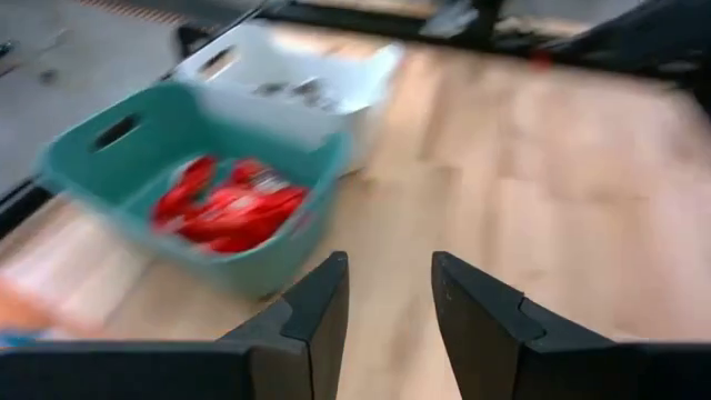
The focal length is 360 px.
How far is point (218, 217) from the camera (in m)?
0.29
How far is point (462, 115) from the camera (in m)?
0.44
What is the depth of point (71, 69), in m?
2.14
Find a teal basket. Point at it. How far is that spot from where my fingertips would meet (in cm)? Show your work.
Where the fingertips would meet: at (392, 266), depth ~ 11.0 cm
Teal basket: at (112, 161), depth ~ 30.8 cm
Forward = object depth - fingertip depth = 30.8 - 11.0 = 19.8 cm
Right of the fingertips ~ -22.2 cm
Down from the fingertips ~ -5.5 cm
Straight-line distance = sqrt(forward**2 + right**2 + down**2) = sqrt(19.8**2 + (-22.2)**2 + (-5.5)**2) = 30.3 cm
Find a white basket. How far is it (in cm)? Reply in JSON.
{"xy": [268, 62], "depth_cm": 43.9}
